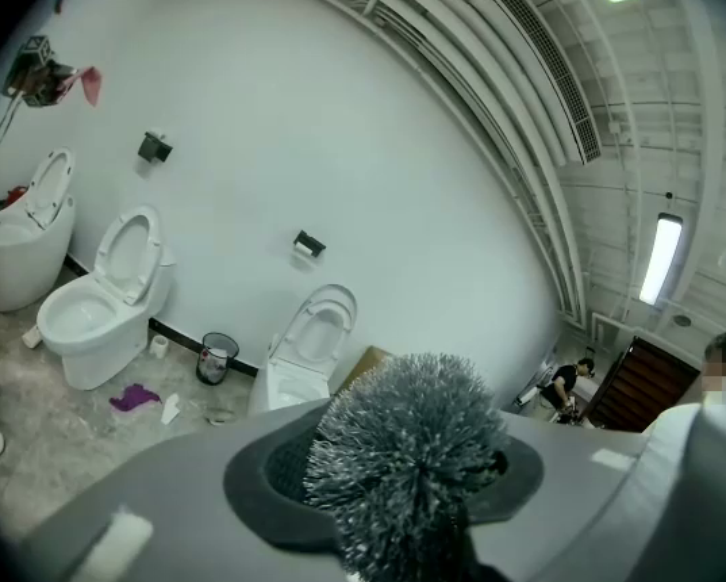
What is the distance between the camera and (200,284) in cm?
107.1

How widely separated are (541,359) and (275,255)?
15.604 feet

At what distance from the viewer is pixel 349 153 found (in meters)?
1.12

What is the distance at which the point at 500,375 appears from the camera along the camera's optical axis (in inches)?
98.70

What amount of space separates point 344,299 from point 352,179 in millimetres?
733

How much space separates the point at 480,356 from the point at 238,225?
103.75 inches

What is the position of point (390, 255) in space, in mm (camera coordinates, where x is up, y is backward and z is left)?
(250, -1394, -185)

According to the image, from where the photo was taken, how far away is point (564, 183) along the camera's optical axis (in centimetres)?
128.5

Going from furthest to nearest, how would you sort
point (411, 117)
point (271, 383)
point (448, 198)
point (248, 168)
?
point (448, 198), point (411, 117), point (248, 168), point (271, 383)

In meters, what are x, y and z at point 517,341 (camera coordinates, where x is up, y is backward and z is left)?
(-0.727, -2.395, -2.199)

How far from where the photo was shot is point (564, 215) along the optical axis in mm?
1250

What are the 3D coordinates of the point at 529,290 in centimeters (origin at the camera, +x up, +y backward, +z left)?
(2.4, -214.2, -214.0)

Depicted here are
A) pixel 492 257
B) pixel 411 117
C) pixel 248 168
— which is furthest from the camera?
pixel 492 257

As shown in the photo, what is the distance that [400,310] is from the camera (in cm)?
155.8

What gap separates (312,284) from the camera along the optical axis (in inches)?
50.81

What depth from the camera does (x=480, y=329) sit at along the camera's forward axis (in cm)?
197.4

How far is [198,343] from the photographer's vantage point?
1.15m

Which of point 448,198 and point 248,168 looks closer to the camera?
point 248,168

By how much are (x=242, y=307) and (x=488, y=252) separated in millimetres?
2045

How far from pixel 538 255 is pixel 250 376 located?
3280 mm

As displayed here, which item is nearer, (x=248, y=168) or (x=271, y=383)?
(x=271, y=383)

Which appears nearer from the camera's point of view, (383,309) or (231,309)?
(231,309)

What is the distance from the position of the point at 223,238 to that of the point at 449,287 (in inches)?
65.81
